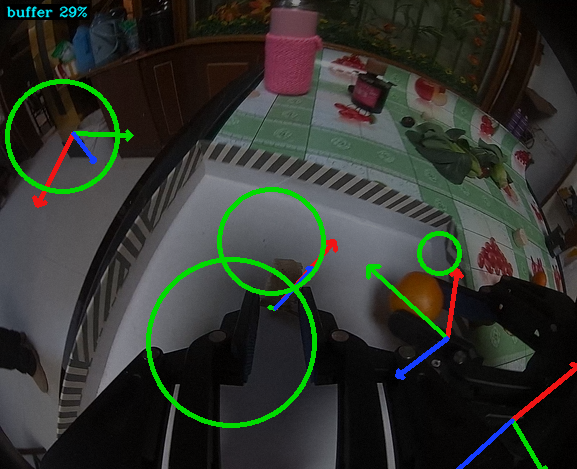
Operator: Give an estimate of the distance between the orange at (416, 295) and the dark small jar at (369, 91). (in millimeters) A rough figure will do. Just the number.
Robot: 313
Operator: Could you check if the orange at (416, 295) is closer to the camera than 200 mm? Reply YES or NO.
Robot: YES
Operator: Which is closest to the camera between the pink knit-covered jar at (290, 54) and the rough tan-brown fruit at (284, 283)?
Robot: rough tan-brown fruit
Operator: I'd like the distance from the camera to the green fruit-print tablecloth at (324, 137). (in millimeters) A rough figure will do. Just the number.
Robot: 240
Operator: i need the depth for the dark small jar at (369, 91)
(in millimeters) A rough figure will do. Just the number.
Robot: 270
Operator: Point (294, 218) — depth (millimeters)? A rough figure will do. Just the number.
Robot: 172
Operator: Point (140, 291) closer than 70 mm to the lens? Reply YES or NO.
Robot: NO
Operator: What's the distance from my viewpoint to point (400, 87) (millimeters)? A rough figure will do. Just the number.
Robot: 347
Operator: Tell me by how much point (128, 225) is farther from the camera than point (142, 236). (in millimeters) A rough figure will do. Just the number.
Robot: 31
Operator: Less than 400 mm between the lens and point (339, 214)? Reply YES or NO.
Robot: YES
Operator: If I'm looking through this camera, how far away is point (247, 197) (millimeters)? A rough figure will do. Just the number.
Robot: 179
